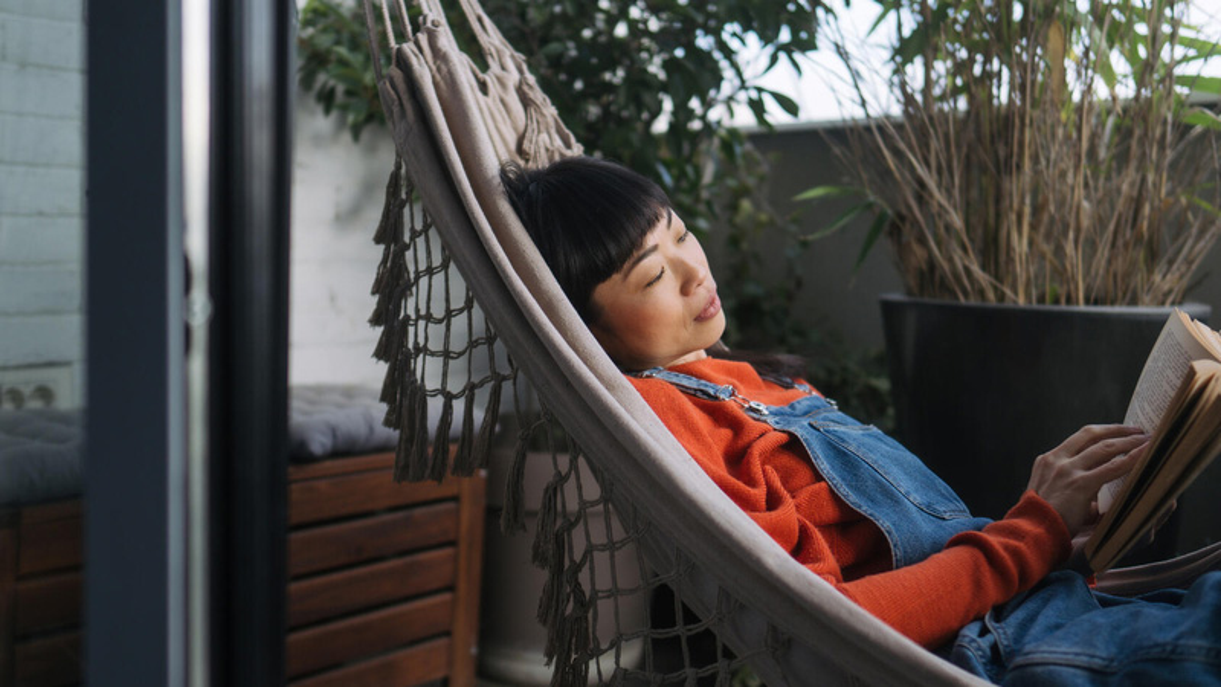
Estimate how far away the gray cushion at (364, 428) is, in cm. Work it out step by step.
Endpoints: (289, 422), (461, 422)
Actual size ~ 27.6 cm
Apparent size = 461 - 289 = 172 px
Focal length ~ 970 px
Distance from the camera = focal length * actual size / apparent size = 970 * 27.6 / 172 = 155.7 cm
